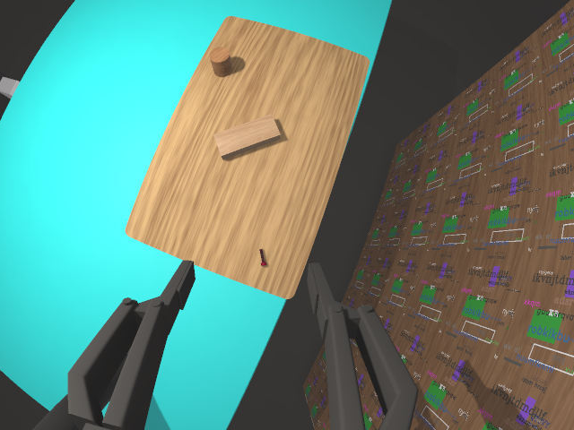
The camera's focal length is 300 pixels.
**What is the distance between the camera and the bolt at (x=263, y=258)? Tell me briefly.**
The bolt at (x=263, y=258) is at a depth of 0.465 m.

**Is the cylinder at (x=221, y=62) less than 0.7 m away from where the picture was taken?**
Yes.

